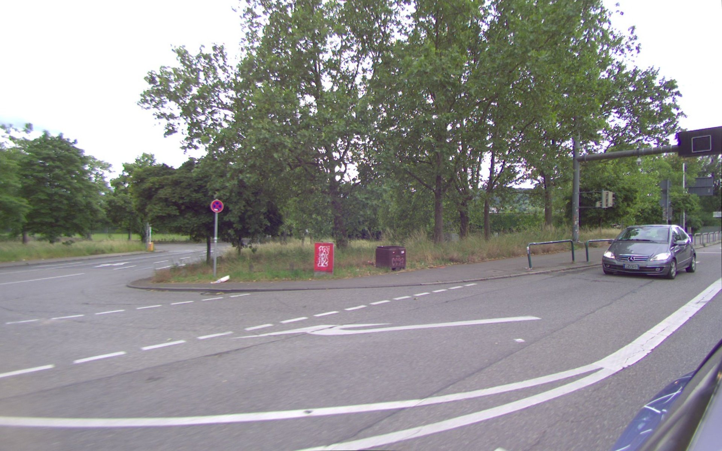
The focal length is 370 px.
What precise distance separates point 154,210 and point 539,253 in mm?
17166

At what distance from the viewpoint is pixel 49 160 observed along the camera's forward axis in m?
33.7

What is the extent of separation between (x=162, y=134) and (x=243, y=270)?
301 inches

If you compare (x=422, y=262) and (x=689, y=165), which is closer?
(x=422, y=262)

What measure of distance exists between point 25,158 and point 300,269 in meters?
35.5

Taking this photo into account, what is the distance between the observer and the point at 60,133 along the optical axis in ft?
116

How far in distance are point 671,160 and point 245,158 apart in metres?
56.0

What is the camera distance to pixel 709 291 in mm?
8347

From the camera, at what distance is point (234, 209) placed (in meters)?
14.1

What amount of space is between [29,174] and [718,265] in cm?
4614

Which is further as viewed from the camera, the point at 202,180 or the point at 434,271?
the point at 202,180

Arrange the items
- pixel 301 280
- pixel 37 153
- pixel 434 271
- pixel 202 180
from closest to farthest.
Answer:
pixel 301 280, pixel 434 271, pixel 202 180, pixel 37 153

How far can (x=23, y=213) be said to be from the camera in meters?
29.1

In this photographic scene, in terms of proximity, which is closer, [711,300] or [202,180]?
[711,300]

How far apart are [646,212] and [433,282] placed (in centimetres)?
4744

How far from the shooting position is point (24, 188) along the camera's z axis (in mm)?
33579

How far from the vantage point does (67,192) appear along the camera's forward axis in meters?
36.3

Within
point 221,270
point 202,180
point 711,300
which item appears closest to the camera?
point 711,300

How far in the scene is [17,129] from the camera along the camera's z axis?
4046cm

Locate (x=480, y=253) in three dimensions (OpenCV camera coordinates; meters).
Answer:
(4.98, 1.26, 14.97)

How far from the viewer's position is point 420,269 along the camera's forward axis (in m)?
12.6

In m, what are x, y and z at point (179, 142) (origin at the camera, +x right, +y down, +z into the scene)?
(-7.63, -3.29, 16.13)

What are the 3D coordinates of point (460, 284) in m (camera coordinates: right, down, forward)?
(2.84, 1.65, 10.12)
